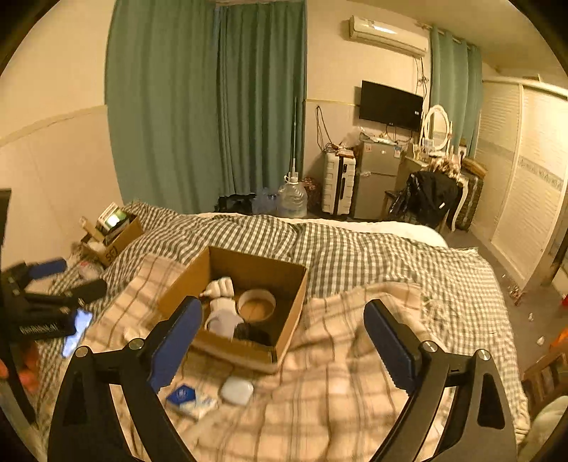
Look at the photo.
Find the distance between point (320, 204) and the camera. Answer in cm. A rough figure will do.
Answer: 220cm
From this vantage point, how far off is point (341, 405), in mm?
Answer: 227mm
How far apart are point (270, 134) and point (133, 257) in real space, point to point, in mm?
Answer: 2051mm
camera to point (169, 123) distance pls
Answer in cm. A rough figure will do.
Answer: 119cm
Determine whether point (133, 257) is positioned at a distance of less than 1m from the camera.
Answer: yes
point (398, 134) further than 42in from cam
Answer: yes
